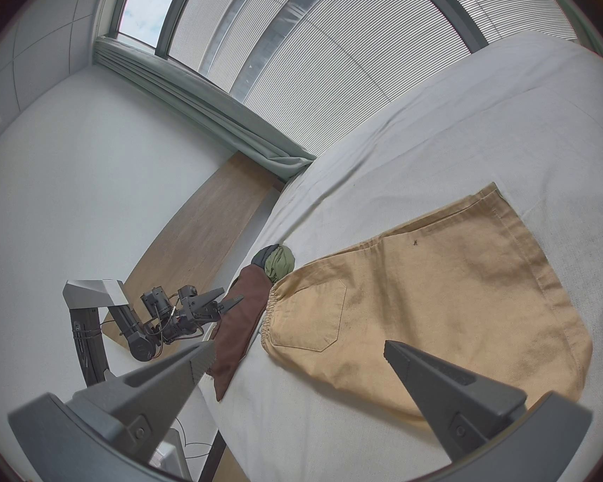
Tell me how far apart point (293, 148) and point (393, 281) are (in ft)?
3.990

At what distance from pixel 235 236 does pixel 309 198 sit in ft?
1.837

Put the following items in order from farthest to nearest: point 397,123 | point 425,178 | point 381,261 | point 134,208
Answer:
point 134,208 > point 397,123 > point 425,178 > point 381,261

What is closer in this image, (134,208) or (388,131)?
(388,131)

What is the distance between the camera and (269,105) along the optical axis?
1056mm

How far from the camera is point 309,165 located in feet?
4.062

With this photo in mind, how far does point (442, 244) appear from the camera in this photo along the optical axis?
199mm

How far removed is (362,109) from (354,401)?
4.217ft

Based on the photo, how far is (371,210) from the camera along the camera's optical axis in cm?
38.1

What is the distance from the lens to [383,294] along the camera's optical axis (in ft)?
0.745

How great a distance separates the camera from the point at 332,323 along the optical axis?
0.249 m

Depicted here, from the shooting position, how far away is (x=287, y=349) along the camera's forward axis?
266 millimetres

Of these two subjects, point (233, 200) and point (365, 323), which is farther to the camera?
point (233, 200)

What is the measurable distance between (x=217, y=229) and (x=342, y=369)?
1.033 metres

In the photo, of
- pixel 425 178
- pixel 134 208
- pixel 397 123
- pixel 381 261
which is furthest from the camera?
pixel 134 208

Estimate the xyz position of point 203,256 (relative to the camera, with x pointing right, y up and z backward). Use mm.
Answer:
(-540, -83, -927)

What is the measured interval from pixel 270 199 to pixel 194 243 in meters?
0.628

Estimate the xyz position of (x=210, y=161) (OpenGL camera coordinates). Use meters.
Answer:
(-0.649, 0.580, -1.180)

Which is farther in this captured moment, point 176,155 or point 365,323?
point 176,155

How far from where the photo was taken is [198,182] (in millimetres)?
1084

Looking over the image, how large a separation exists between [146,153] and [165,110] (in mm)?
471

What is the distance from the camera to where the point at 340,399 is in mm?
185

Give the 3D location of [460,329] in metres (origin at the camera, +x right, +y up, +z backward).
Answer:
(0.158, -0.085, -0.133)
